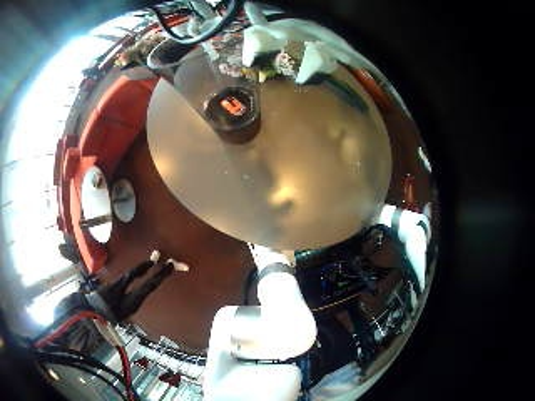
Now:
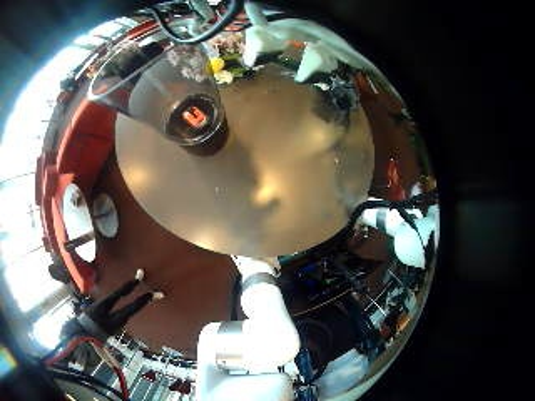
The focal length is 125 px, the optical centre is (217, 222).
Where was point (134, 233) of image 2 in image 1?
[151, 220]
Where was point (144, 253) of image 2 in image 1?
[158, 239]
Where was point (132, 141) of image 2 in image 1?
[164, 126]
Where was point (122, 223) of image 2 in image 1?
[139, 209]
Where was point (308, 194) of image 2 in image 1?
[330, 192]
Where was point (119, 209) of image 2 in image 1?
[137, 196]
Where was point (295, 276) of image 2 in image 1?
[308, 276]
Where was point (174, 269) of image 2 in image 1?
[186, 260]
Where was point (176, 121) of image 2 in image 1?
[215, 107]
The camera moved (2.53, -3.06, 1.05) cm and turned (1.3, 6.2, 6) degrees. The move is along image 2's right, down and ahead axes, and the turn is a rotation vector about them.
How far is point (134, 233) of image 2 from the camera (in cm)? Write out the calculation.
In image 1: (151, 220)
Lens distortion: too large to triangulate
Depth ≈ 144.8 cm
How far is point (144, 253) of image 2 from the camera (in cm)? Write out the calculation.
In image 1: (158, 239)
Lens distortion: too large to triangulate
Depth ≈ 150.1 cm
